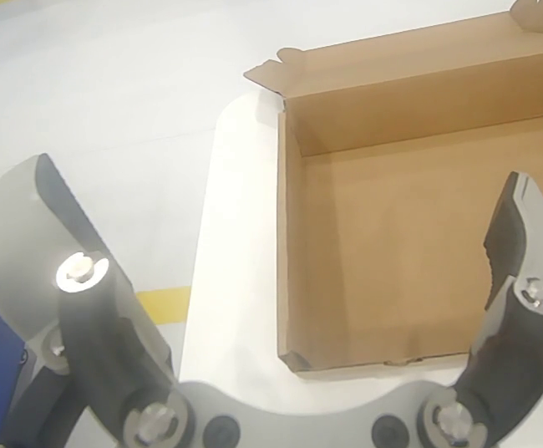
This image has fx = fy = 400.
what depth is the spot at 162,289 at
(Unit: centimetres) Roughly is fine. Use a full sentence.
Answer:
The depth of the spot at 162,289 is 129 cm.
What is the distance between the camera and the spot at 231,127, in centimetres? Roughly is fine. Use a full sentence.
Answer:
From where the picture was taken, the spot at 231,127 is about 47 cm away.
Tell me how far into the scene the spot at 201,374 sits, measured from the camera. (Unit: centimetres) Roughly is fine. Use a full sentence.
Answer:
The estimated depth of the spot at 201,374 from the camera is 34 cm.
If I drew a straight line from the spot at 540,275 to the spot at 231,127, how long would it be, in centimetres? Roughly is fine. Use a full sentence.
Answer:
The actual distance between the spot at 540,275 and the spot at 231,127 is close to 42 cm.
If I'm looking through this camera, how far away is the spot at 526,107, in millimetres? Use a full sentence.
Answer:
The distance between the lens and the spot at 526,107 is 343 mm.
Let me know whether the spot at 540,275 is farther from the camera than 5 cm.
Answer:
Yes.
